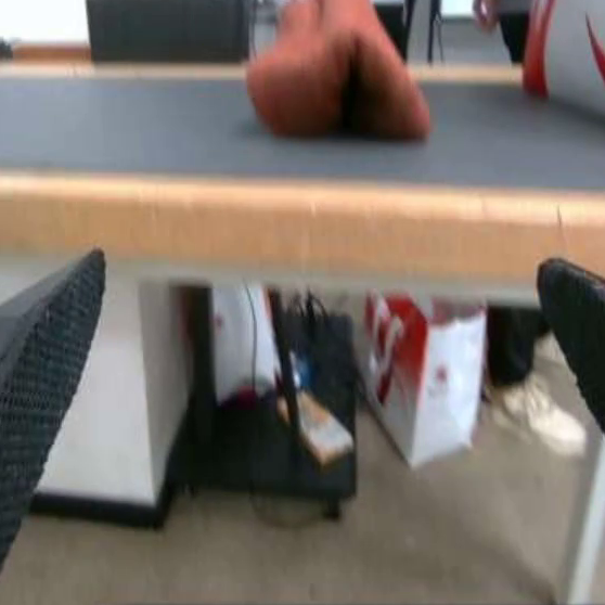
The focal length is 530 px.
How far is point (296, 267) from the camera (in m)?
0.235
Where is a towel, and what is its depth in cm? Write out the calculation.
Location: (338, 62)
Edge pixels: (260, 120), (394, 47)
Size in pixels = √((394 − 260)² + (120 − 47)²) = 153 px
Real size ≈ 9.4 cm
Depth = focal length × real size / size in pixels = 530 × 9.4 / 153 = 32.6 cm
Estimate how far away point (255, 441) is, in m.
1.255
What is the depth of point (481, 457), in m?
1.349
